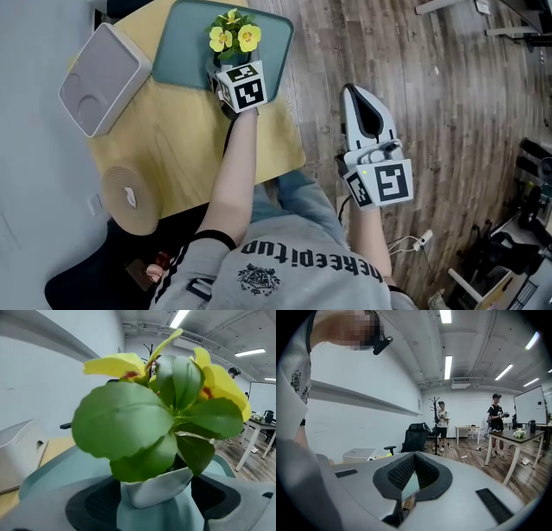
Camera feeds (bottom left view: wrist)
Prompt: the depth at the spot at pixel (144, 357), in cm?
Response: That's 321.8 centimetres.

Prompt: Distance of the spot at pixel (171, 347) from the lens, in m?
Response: Depth: 3.011 metres.

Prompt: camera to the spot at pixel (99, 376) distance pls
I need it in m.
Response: Its depth is about 1.876 metres.

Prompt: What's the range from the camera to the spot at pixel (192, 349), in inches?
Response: Its depth is about 110.6 inches.

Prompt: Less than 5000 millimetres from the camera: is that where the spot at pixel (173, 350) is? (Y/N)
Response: Y

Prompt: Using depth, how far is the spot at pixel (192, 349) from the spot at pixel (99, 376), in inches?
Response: I'd say 143.9 inches.

